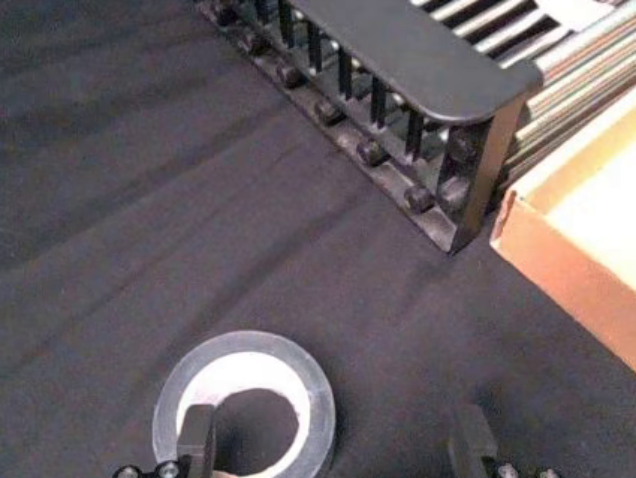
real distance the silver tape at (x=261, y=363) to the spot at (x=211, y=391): 2.0 centimeters
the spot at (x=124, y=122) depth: 29.5 centimeters
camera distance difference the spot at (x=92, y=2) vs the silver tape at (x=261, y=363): 15.2 centimeters
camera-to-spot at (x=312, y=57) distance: 27.2 centimeters
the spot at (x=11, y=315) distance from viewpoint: 23.9 centimeters
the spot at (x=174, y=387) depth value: 19.3 centimeters
